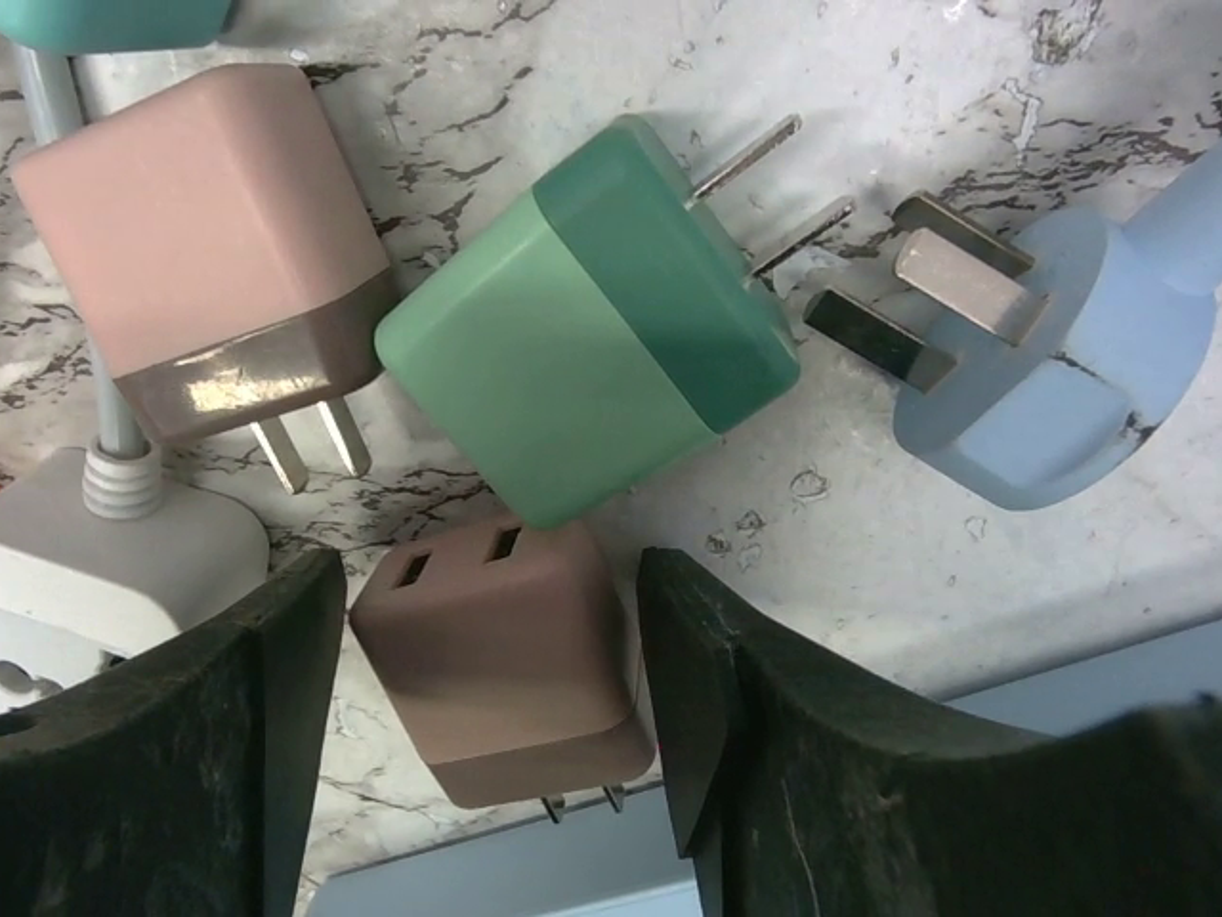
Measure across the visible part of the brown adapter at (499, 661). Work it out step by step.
Physical size ≈ 4.9 cm
Edges: (479, 522), (520, 800)
Size in pixels = sqrt((520 - 479)^2 + (800 - 522)^2) = 281 px
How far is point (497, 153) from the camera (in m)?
0.12
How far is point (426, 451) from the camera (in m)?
0.15
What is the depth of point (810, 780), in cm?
6.6
